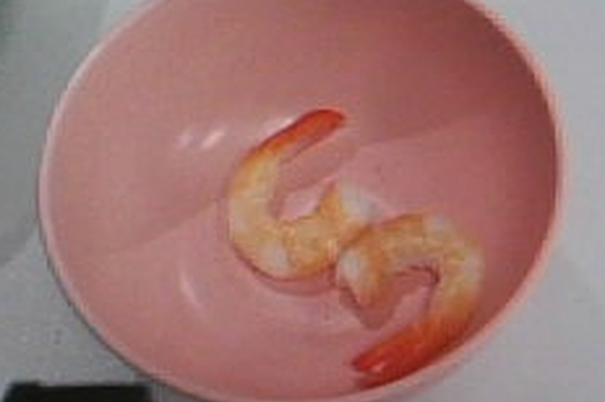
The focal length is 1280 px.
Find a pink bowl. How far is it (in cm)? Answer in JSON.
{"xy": [249, 45], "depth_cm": 37.3}
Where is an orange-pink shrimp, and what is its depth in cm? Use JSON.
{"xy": [418, 241], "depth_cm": 36.9}
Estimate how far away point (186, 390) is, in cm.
29.8
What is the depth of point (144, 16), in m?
0.35
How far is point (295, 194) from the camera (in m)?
0.38
